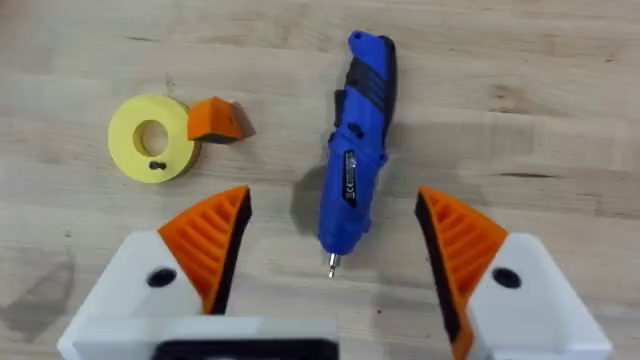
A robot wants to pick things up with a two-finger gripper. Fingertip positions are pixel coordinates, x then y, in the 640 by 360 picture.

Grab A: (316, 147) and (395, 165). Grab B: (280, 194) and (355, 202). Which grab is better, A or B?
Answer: A

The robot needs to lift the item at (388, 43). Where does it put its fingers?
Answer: [[318, 140], [397, 152]]

